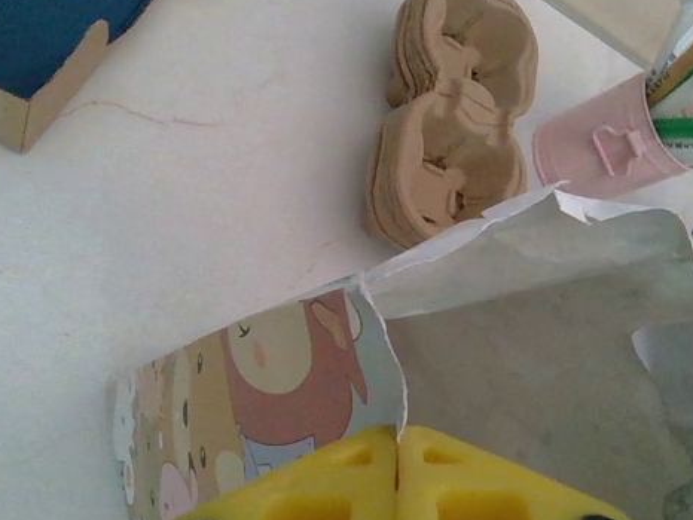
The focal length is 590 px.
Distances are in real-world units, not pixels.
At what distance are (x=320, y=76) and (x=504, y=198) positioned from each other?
0.158m

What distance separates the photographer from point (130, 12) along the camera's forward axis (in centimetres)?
34.7

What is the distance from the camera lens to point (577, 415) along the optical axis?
201 mm

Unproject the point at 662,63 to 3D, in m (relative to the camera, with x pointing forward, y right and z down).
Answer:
(0.405, 0.231, -0.144)

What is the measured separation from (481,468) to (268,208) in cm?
31.1

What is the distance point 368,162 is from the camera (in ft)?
1.385

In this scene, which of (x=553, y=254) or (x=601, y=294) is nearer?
(x=553, y=254)

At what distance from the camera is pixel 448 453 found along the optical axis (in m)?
0.081

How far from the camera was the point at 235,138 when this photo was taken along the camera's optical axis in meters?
0.373

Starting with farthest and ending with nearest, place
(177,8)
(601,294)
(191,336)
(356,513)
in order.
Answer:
(177,8) > (191,336) > (601,294) > (356,513)

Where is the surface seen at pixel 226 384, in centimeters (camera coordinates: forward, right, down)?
(16.4, -3.2, 3.4)

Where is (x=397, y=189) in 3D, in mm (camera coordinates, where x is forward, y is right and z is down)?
(339, 30, -41)

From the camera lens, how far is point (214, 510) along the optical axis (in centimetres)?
6.9

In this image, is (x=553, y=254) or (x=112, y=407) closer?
(x=553, y=254)

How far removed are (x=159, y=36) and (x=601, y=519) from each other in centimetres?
37.1

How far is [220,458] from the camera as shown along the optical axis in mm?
168

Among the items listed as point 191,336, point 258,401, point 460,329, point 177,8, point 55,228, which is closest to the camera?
point 258,401

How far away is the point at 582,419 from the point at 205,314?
0.215 meters

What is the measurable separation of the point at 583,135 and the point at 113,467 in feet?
1.352

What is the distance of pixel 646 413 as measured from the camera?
18.8 centimetres

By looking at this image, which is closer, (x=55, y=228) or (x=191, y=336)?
(x=55, y=228)

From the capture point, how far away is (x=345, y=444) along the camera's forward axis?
8.4cm

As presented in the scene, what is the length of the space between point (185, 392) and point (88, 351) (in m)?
0.131
